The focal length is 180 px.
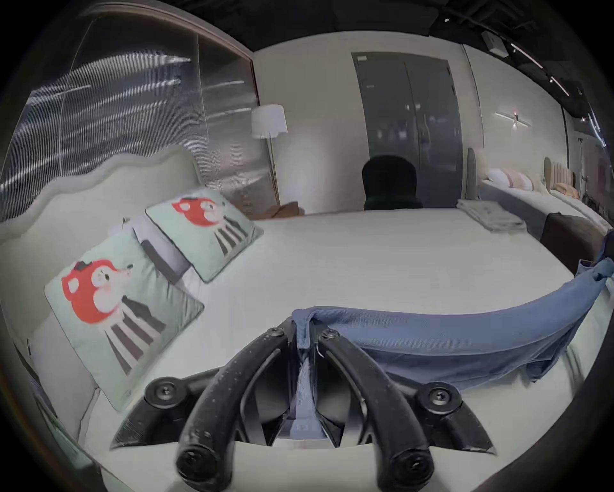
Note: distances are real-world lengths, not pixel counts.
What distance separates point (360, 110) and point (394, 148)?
65.8cm

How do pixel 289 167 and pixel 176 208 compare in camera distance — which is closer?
pixel 176 208

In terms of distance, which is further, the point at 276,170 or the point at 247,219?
the point at 276,170

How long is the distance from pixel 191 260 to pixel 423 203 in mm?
2752

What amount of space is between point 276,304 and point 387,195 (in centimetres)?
133.0

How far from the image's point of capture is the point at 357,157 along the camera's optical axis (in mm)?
2120

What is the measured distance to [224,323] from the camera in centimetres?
39.9

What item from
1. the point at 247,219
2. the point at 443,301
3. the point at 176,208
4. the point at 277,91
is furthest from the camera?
the point at 277,91

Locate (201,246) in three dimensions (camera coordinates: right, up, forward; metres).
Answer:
(-0.392, -0.002, 0.600)

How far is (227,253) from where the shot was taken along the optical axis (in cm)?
66.4

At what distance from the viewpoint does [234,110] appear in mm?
1505

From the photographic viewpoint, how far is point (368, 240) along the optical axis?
0.66 metres

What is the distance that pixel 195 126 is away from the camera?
3.420ft

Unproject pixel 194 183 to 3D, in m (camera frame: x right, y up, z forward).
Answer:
(-0.751, 0.413, 1.017)

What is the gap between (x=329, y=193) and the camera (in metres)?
2.37

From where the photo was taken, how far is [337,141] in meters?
2.06

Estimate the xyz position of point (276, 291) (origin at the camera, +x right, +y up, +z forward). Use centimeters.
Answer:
(-8.7, -12.7, 48.7)

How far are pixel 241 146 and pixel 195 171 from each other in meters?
0.87

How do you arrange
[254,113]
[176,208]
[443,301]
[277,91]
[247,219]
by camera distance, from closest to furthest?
[443,301] < [176,208] < [247,219] < [254,113] < [277,91]

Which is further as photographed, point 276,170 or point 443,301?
point 276,170

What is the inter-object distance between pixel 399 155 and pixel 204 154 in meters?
2.23

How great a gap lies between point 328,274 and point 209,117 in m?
1.64

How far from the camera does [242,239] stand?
2.456 ft
